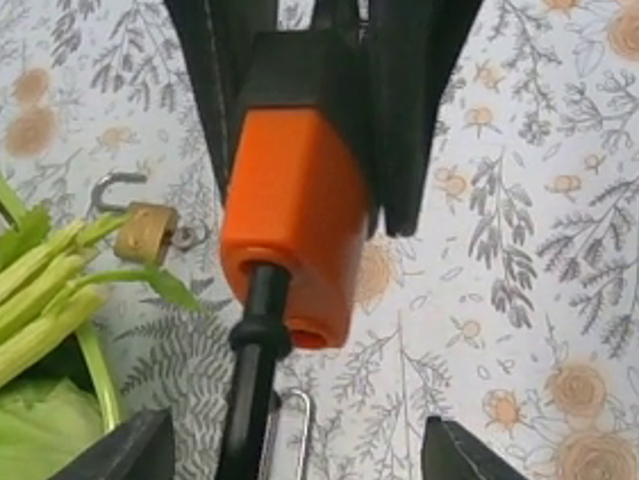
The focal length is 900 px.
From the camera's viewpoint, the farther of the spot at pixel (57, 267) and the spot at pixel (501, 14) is the spot at pixel (501, 14).
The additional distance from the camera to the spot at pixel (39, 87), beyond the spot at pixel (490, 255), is 146 millimetres.
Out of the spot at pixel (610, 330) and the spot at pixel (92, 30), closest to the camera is the spot at pixel (610, 330).
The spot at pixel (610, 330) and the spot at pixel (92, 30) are 418 millimetres apart.
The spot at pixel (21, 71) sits 655 millimetres from the camera.
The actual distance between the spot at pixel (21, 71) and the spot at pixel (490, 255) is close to 371 millimetres.
